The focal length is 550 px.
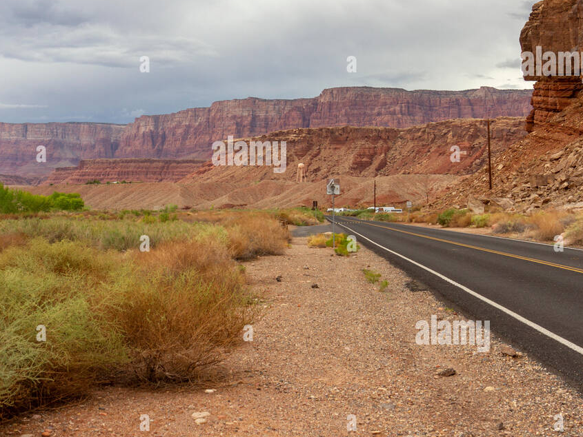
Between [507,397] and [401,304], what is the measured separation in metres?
5.00

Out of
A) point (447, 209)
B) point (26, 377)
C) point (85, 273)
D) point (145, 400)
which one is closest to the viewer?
point (26, 377)

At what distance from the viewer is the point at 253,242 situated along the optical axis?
1975cm

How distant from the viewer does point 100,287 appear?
6.18 metres

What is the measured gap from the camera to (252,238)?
66.0 ft

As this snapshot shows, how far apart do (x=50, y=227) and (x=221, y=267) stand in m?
12.2

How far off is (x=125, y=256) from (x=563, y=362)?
848 centimetres

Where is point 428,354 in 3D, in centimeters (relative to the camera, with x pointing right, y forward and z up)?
(164, 692, -164)

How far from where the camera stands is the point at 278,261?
18.0m

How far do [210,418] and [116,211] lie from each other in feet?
213

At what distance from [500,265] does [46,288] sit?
12517mm

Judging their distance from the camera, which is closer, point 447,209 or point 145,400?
point 145,400

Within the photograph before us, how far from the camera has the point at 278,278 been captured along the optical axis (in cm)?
1350

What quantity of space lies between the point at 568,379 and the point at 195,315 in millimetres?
3788

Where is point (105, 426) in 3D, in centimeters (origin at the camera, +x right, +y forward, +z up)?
(-144, 424, -160)

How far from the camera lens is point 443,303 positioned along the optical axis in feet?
33.4

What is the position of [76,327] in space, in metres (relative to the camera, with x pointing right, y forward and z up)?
(-1.92, 4.85, -0.98)

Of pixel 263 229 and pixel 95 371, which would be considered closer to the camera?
pixel 95 371

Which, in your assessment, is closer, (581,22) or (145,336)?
(145,336)

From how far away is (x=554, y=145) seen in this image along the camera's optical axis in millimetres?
53160

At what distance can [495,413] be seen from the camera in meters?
4.87

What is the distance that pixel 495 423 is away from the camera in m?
4.65

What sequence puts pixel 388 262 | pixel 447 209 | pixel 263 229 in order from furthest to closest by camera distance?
pixel 447 209, pixel 263 229, pixel 388 262
